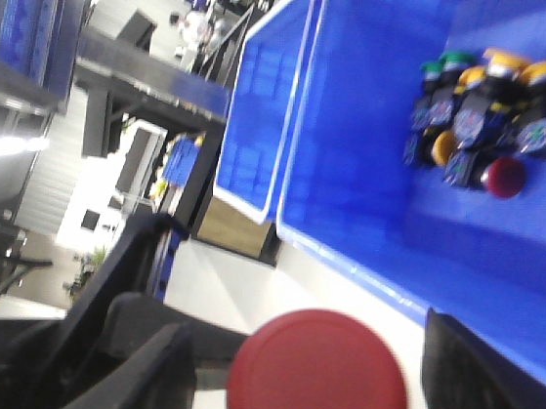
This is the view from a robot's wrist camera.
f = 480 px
To center the gripper on the blue crate located at (499, 264), go left or right? Right.
Is the red button located at (316, 395) positioned less than 4 centimeters from the arm's fingertips? Yes.
Along the approach vector, what's the offset from the TCP to the blue crate located at (499, 264) in cm? 30.5 centimeters.
